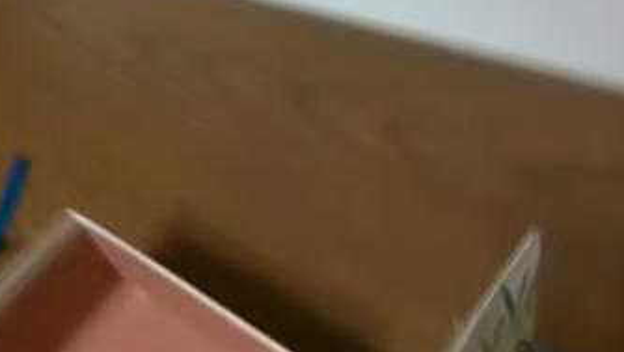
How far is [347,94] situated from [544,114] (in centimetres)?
15.1

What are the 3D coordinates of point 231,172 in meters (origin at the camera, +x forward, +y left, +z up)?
(0.497, 0.067, 0.003)

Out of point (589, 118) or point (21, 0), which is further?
point (21, 0)

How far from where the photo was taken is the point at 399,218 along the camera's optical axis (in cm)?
45.1

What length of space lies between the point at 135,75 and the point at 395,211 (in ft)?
0.987

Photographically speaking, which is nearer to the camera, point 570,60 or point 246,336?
point 246,336

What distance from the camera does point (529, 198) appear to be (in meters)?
0.448

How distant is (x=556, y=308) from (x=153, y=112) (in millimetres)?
361

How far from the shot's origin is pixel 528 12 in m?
0.482

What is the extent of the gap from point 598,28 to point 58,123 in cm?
46.1

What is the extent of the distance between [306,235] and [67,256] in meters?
0.172

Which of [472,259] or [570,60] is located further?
[570,60]

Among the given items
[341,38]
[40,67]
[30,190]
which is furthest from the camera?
[40,67]

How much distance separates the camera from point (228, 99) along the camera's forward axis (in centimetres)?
55.0

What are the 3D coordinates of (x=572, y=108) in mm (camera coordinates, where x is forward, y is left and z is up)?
(489, -190, 50)

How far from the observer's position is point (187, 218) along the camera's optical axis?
18.73 inches

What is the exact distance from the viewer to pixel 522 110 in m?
0.495

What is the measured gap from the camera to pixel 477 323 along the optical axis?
18.7 centimetres

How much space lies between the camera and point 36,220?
0.495 meters

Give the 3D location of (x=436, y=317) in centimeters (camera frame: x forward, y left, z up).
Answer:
(40.5, -7.7, -9.0)

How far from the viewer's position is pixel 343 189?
1.550ft

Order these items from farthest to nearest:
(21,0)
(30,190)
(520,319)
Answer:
1. (21,0)
2. (30,190)
3. (520,319)

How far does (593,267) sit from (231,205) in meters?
0.247
